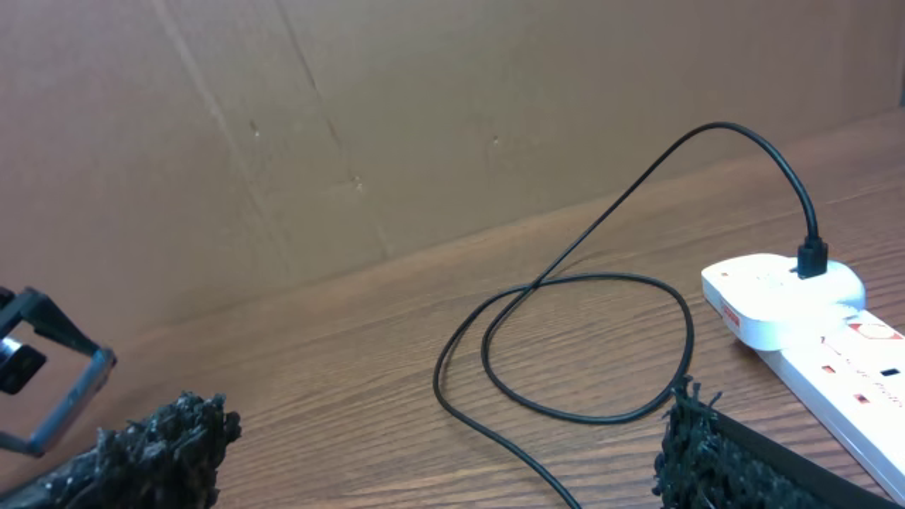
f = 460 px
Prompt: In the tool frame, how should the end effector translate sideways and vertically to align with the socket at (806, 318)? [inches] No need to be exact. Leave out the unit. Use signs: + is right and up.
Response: [8, -3]

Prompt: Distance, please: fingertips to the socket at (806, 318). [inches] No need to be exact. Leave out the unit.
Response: 11

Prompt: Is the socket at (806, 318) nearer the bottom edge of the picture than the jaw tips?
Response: no

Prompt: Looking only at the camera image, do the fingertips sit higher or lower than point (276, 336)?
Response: lower

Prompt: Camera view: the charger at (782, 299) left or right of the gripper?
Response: right

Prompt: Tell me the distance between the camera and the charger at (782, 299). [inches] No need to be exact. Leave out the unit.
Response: 11

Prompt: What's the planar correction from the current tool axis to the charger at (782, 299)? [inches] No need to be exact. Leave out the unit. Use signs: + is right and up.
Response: [8, -3]

